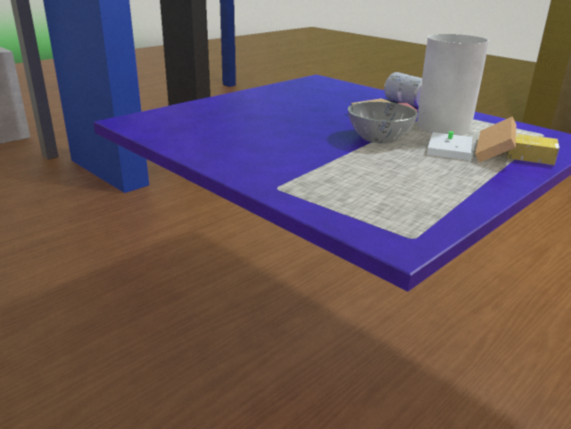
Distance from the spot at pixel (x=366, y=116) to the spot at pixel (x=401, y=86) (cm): 24 cm
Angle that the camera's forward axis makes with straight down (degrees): 63 degrees
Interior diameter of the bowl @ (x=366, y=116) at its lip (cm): 14 cm
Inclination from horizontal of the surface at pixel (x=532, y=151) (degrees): 90 degrees
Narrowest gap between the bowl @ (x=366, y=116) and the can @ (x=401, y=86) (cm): 18 cm
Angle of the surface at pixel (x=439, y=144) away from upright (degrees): 89 degrees
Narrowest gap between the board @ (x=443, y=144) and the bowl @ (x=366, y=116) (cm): 5 cm
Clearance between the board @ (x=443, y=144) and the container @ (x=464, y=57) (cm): 4 cm
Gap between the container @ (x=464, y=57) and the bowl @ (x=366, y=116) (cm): 5 cm
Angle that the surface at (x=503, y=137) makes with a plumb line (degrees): 57 degrees
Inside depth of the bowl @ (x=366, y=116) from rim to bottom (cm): 6 cm
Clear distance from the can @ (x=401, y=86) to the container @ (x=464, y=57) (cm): 7 cm
